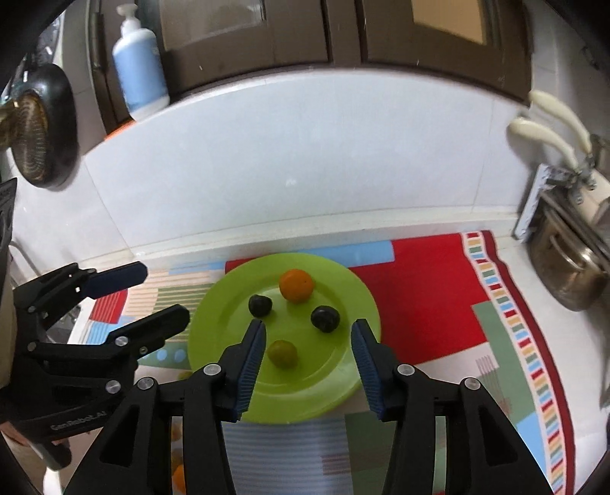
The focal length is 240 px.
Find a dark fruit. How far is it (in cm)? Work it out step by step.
Location: (325, 316)
Edge pixels: (313, 310), (337, 326)
Apparent size = √((337 - 313)² + (326 - 310)²) = 29 px
Actual size ≈ 3.1 cm
Distance = focal length × actual size / apparent size = 240 × 3.1 / 29 = 25.7 cm
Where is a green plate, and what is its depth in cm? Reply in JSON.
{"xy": [325, 377], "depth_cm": 20.9}
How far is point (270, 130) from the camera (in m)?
0.228
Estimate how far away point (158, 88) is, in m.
0.184
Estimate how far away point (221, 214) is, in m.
0.301
